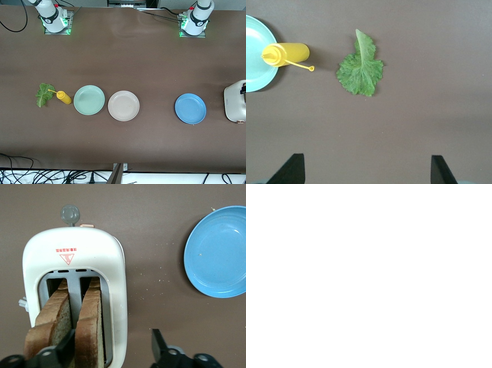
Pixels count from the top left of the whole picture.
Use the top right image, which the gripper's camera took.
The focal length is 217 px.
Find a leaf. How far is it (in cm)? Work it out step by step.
Location: (361, 65)
Opposite edges: (350, 92), (374, 42)
Size in the image = sqrt((374 - 350)^2 + (92 - 42)^2) = 55 px
Real size: about 14.5 cm
Depth = focal length * real size / size in the image = 217 * 14.5 / 55 = 57.2 cm
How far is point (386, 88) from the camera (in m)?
0.583
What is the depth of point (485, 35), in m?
0.555
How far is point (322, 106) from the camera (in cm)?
59.4
